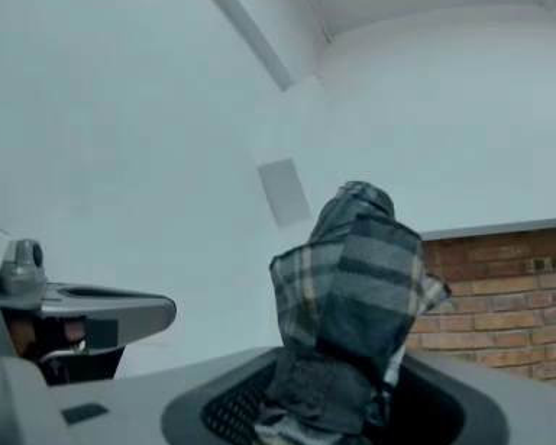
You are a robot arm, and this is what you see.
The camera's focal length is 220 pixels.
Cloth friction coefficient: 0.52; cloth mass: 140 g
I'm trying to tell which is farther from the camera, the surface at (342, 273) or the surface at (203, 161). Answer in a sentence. The surface at (203, 161) is farther.
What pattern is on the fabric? Plaid
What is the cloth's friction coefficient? It is 0.52
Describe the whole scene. A bunched-up checked cloth rises from a dark opening in a grey device in the foreground. Behind it are pale walls and a ceiling, with a patch of exposed brick on the right. Another grey mechanical part juts in from the left.
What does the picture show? A bundled piece of checked fabric sits at a dark gripper or holder, in front of a pale wall and some brickwork.
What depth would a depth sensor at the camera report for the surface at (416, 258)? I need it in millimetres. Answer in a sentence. The camera is 72 mm from the surface at (416, 258).
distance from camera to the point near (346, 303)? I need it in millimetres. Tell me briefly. Estimated at 73 mm.
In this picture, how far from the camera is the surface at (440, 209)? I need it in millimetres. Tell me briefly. 547 mm.
